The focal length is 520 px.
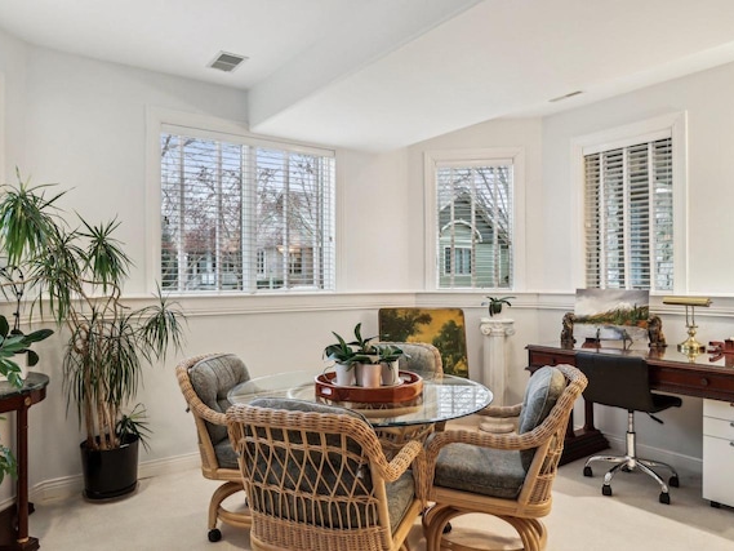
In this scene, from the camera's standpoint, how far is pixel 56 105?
10.8ft

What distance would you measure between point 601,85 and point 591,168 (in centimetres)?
70

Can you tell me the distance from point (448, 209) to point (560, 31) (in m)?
2.45

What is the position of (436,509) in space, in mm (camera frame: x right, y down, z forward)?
(313, 1053, 2354)

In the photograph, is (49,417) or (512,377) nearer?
(49,417)

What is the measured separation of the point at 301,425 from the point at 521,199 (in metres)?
3.58

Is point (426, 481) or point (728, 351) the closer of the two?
point (426, 481)

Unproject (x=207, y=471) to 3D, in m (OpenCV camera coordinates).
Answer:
(-0.79, 0.97, 2.56)

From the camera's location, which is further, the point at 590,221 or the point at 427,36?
the point at 590,221

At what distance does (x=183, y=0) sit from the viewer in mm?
2765

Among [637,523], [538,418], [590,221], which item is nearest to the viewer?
[538,418]

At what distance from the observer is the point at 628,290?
3.70 metres

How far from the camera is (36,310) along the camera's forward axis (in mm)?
3110

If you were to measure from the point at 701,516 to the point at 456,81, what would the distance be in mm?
2814

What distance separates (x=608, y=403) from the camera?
3.30 meters

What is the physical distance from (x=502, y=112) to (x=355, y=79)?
1.11 meters

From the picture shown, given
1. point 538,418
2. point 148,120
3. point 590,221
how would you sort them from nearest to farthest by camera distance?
point 538,418 → point 148,120 → point 590,221

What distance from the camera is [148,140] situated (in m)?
3.63

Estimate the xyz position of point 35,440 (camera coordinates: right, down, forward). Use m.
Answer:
(-2.03, 1.01, 3.15)

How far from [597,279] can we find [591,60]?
2.08 meters

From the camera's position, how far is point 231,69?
3643mm

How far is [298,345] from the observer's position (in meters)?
4.23

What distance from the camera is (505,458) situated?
2340 mm
